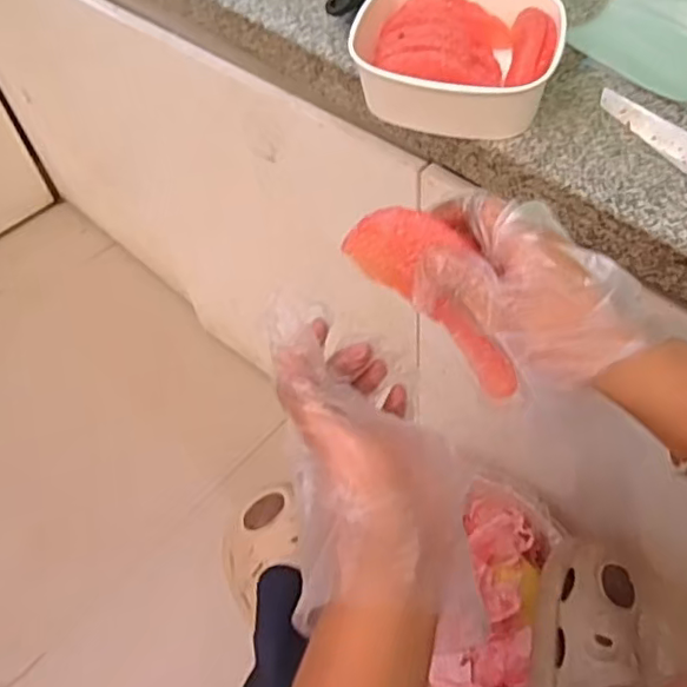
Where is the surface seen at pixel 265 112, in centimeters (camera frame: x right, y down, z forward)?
(-8.1, -24.2, 68.6)

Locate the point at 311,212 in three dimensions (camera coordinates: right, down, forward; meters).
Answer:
(-0.033, -0.147, 0.737)

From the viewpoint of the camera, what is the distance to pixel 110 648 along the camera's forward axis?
3.770ft

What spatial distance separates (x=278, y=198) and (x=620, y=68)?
0.404 m

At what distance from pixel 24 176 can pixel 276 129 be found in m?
0.975

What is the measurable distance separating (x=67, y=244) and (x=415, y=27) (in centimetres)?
117.6

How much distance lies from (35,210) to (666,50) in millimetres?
1367

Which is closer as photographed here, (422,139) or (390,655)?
(390,655)

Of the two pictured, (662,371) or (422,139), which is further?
(422,139)

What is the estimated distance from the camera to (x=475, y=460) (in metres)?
0.831

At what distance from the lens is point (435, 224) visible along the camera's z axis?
33.8cm

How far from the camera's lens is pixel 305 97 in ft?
2.018

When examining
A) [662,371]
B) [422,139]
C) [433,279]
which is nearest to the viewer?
[662,371]

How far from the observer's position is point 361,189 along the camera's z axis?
25.88 inches

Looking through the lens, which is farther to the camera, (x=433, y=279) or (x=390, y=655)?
(x=433, y=279)

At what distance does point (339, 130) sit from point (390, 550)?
43.7 cm

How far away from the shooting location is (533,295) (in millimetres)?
295

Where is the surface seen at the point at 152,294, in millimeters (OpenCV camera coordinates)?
(-391, -119, 1499)

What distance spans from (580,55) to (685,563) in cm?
58.3

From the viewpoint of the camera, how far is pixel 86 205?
1481mm

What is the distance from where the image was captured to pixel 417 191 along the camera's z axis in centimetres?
59.7

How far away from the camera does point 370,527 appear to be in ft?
0.933

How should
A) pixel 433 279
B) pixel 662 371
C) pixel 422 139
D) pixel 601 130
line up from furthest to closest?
pixel 422 139 > pixel 601 130 > pixel 433 279 > pixel 662 371
